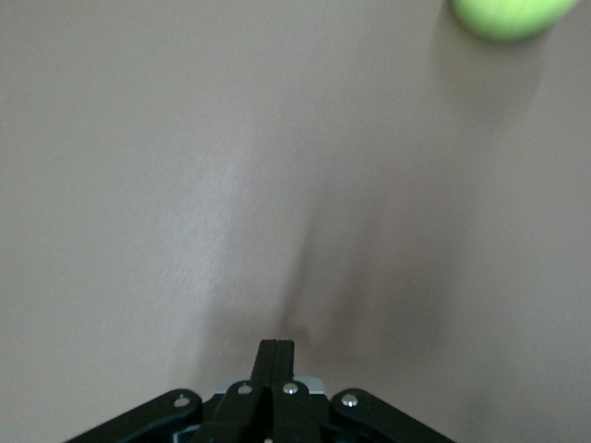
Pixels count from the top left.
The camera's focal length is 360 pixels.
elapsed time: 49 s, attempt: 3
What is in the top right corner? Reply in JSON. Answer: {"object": "bright green rounded object, possibly a ball"}
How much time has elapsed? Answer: 49 s
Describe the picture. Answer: A black gripper with silver screws points over a plain grey surface with soft shadows, and a bright green rounded object is partly in view at the upper edge.
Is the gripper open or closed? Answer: The gripper looks closed.
Find the distance between the surface at (549, 240) and the camera. [centimetres] Answer: 19.6
